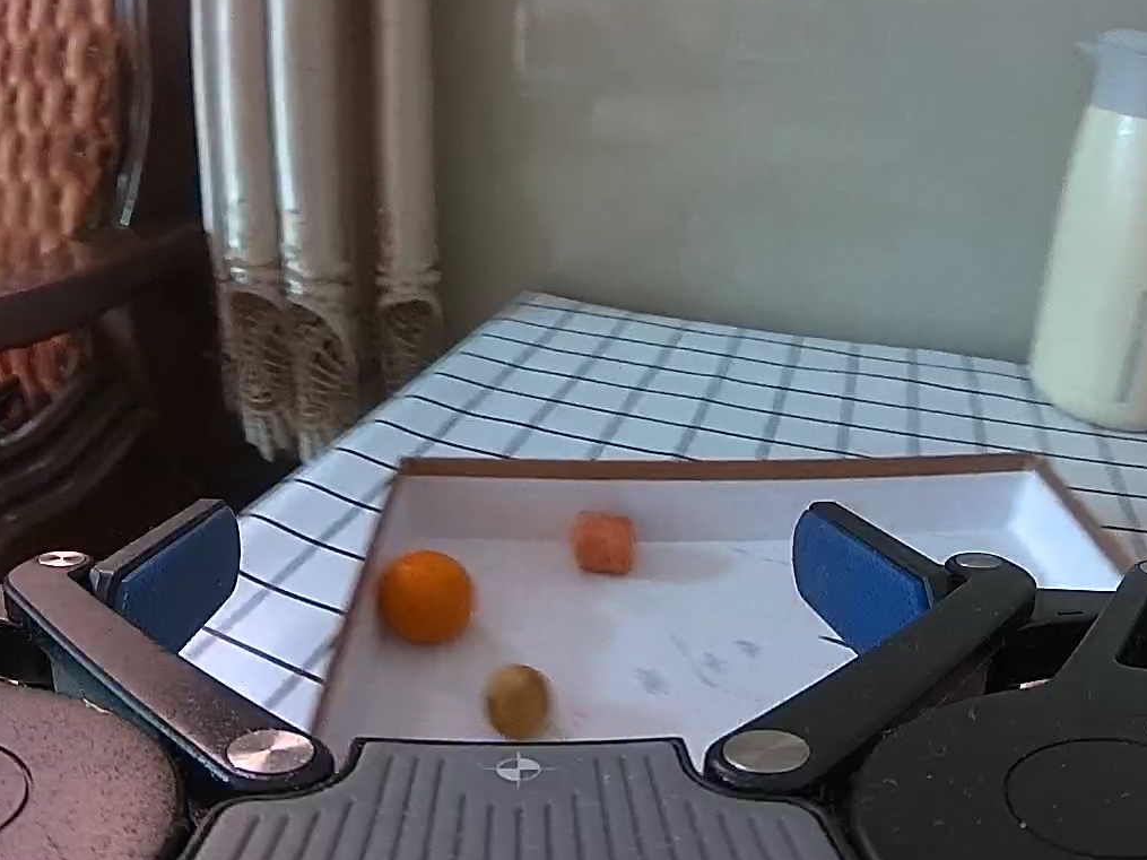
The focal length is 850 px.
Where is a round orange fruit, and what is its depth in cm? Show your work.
Pixel: (422, 598)
Edges: (378, 597), (474, 597)
Apparent size = 474 - 378 = 96 px
Real size ≈ 3.9 cm
Distance from the camera = focal length * real size / apparent size = 850 * 3.9 / 96 = 34.5 cm
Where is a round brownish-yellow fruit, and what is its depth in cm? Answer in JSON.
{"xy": [516, 694], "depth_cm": 27.4}
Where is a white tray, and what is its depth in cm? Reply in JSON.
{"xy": [704, 639], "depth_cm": 32.8}
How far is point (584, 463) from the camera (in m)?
0.39
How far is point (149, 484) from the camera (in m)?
0.74
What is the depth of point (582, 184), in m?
0.71
